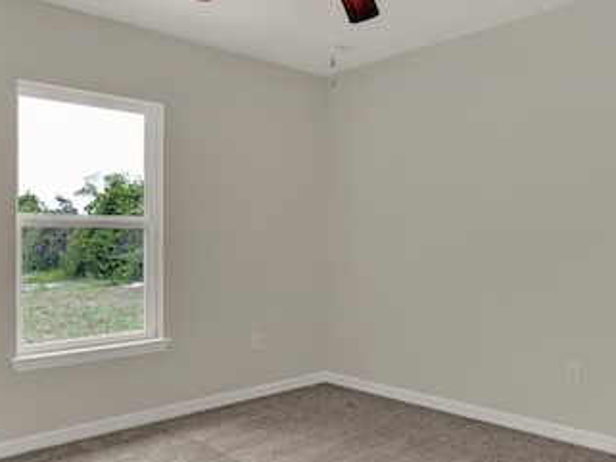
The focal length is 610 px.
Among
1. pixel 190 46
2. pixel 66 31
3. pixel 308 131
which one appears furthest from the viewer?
pixel 308 131

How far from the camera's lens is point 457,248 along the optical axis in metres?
3.99

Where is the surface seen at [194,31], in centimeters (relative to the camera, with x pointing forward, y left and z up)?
(376, 71, 124)

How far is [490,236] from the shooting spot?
12.6ft

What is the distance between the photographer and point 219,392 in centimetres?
405

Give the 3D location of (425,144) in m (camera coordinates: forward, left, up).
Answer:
(4.18, -0.79, 0.59)

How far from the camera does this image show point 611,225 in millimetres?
3316

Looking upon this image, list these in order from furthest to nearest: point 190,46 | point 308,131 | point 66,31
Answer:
point 308,131, point 190,46, point 66,31

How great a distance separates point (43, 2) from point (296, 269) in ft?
8.01

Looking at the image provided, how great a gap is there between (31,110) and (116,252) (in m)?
0.93

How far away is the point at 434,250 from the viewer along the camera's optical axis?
411 cm

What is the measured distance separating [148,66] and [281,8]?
36.2 inches

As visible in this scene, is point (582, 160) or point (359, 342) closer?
point (582, 160)

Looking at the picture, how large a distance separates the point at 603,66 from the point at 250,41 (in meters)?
2.08

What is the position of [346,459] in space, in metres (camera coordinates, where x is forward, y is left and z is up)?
(3.11, -0.19, -1.18)

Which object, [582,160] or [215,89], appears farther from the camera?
[215,89]

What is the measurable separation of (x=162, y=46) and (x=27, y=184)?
122cm

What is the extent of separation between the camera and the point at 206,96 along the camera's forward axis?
4008mm

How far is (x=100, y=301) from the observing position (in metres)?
3.54

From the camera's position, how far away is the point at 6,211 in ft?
10.1

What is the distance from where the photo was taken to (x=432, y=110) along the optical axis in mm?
4129

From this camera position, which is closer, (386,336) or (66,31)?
(66,31)

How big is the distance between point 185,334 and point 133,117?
141 centimetres
